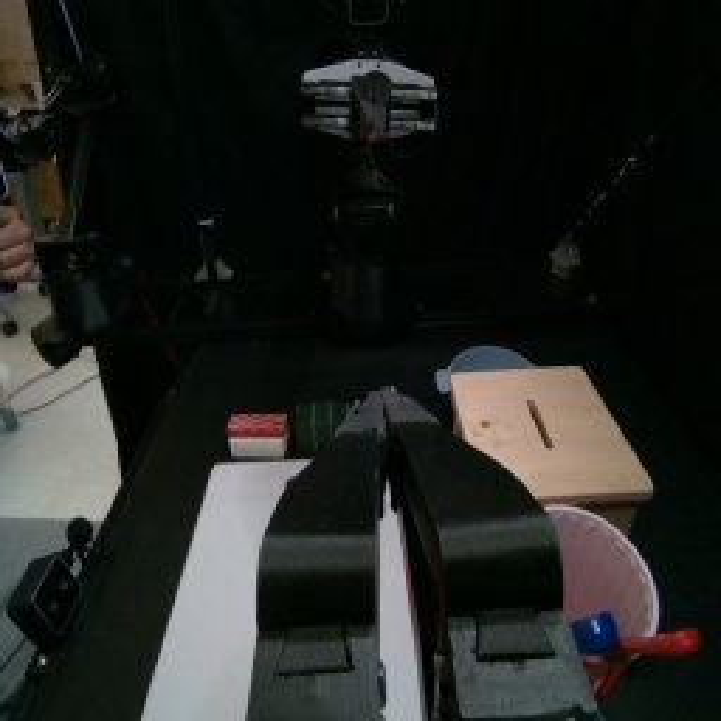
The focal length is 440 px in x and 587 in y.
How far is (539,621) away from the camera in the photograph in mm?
71

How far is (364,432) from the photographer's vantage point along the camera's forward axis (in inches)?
4.21

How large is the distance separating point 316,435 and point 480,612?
1.613ft

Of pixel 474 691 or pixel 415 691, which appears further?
pixel 415 691

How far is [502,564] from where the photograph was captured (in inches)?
2.81

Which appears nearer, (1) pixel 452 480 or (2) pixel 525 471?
(1) pixel 452 480

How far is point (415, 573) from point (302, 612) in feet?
0.15

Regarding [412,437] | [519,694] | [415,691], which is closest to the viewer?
[519,694]

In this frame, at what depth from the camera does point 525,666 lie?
0.07 metres

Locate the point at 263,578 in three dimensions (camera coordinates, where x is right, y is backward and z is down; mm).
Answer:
(-16, -72, 27)

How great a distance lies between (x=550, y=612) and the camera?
7.2 cm

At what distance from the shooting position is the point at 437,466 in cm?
9.2

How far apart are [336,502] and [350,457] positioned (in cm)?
1.5

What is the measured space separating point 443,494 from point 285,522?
0.03 m

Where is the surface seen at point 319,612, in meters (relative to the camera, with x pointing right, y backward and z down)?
(-0.007, -0.072, 0.031)

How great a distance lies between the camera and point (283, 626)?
0.07 metres

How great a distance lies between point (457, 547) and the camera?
7.3 centimetres

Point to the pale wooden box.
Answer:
(550, 432)
